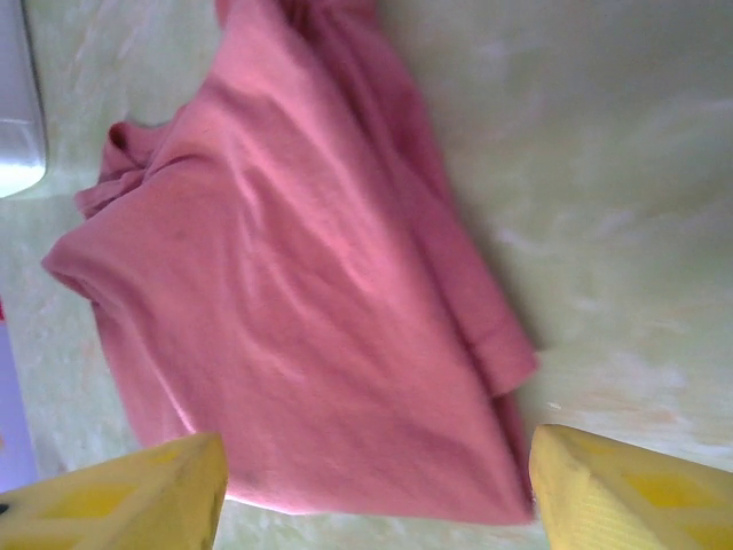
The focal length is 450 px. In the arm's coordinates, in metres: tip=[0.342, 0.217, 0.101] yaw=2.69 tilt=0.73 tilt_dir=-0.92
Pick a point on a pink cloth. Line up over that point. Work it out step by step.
Pink cloth: pixel (293, 295)
Going straight down, the gripper lands at: (516, 356)
Offset right in the image ~ -0.092 m
Offset up in the image ~ 0.016 m
Image right, in the arm's axes = (cos(yaw), sin(yaw)) = (cos(2.69), sin(2.69)) = (-0.900, 0.436)
Image up, in the arm's axes = (-sin(yaw), cos(yaw)) = (-0.436, -0.900)
Move = offset right * image right + offset up * image up = -0.092 * (-0.900, 0.436) + 0.016 * (-0.436, -0.900) = (0.076, -0.055) m
Goal = tip + move = (0.342, 0.217) + (0.076, -0.055) = (0.418, 0.162) m
Length of the move = sqrt(0.076**2 + (-0.055)**2) = 0.094 m
Lined up already (within 0.02 m)? 0.094 >= 0.02, so no
